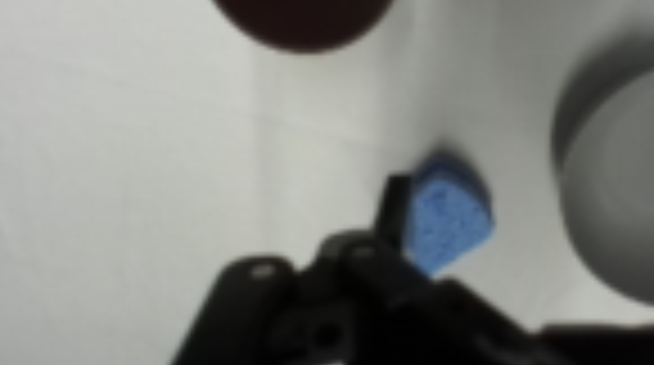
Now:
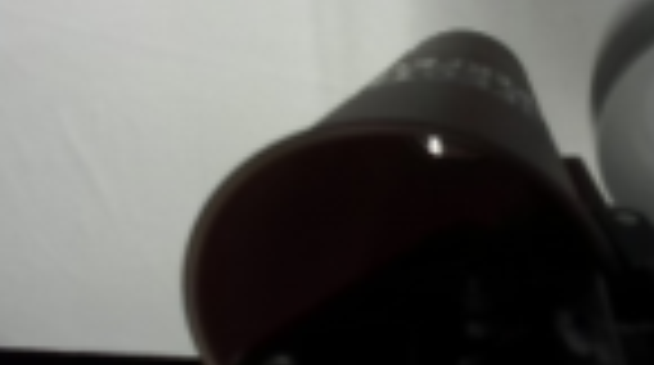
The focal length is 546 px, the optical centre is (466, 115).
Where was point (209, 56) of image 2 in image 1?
[138, 81]
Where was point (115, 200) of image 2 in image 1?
[11, 241]
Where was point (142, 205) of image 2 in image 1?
[43, 247]
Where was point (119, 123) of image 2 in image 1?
[24, 153]
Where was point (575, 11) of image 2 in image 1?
[538, 51]
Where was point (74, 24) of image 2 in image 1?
out of view
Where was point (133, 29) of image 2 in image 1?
[49, 47]
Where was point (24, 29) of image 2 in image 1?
out of view
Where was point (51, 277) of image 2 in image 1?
out of view
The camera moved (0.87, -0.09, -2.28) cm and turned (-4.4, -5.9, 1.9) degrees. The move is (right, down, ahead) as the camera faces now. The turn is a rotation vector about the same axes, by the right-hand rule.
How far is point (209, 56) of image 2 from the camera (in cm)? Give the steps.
In image 1: (138, 81)
Lens distortion: small
Without the rotation = (138, 81) rotated by (4.4, 5.9, -1.9) degrees = (207, 51)
Parallax in y = 51 - 56 = -5 px, too small to triangulate
Depth: about 43.6 cm
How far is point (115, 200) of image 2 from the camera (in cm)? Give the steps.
In image 1: (11, 241)
Lens distortion: small
Without the rotation = (11, 241) rotated by (4.4, 5.9, -1.9) degrees = (108, 203)
Parallax in x = 108 - 115 = -7 px, too small to triangulate
Depth: about 49.8 cm
